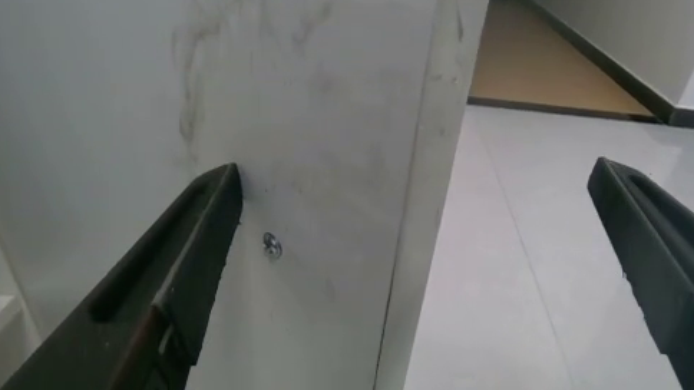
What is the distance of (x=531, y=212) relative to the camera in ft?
4.137

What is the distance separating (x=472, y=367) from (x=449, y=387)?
66 mm

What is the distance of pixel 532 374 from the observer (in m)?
0.827

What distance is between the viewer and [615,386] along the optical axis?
2.678ft

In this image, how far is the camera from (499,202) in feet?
4.221

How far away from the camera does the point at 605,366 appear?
2.791 feet

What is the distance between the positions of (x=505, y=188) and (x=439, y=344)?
636 mm

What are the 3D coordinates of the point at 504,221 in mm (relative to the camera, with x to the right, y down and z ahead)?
(415, 70, 1210)

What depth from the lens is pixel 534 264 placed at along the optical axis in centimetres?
107.8

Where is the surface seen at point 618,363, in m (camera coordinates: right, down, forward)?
(0.524, 0.325, 0.858)

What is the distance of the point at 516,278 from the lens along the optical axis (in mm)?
1036

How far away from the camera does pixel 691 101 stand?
1.709 meters

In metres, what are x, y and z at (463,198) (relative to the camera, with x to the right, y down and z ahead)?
(0.324, 0.010, 1.280)

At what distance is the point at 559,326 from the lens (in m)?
0.928
